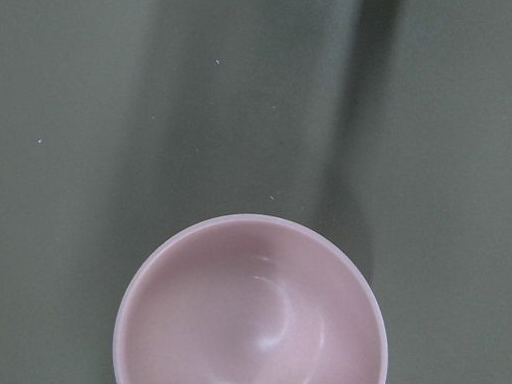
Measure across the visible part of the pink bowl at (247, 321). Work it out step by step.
True size ≈ 13.4 cm
Edge pixels: (117, 316), (381, 316)
Size in pixels = 381 - 117 = 264 px
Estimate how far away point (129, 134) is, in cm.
29.4
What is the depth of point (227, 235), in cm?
25.5
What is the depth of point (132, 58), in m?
0.30
